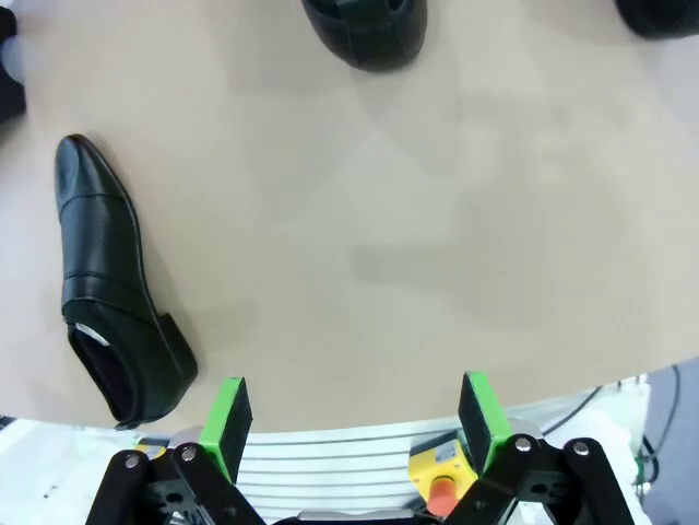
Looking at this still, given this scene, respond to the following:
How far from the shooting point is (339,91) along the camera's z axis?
0.887 feet

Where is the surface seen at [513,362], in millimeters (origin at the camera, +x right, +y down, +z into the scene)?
(136, 77, 305)

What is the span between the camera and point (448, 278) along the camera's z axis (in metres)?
0.29

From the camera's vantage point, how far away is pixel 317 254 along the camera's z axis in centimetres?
30.9

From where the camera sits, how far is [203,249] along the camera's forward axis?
32.6 cm

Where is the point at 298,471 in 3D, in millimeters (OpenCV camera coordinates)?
(-79, 313, 561)

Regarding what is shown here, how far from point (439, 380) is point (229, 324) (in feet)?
0.62

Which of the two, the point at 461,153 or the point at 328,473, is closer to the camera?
the point at 461,153

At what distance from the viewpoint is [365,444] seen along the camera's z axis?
20.50 inches

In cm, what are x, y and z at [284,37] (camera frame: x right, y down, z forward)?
(-4.9, -17.6, 26.4)

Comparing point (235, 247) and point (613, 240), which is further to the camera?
point (235, 247)

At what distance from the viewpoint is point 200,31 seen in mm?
272

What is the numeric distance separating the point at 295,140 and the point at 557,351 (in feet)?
0.89

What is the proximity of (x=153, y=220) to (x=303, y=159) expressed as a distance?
0.498ft

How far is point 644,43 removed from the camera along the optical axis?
21.1 centimetres

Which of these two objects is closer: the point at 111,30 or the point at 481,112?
the point at 481,112

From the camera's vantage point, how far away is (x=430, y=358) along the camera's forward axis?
1.039 feet

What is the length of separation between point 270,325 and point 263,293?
0.095 ft

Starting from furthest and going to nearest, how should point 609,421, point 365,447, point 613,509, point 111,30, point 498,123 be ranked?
point 365,447
point 609,421
point 111,30
point 498,123
point 613,509

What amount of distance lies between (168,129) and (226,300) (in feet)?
0.52

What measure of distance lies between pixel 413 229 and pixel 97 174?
0.27m

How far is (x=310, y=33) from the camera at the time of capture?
10.26 inches

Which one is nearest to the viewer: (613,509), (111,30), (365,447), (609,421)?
(613,509)
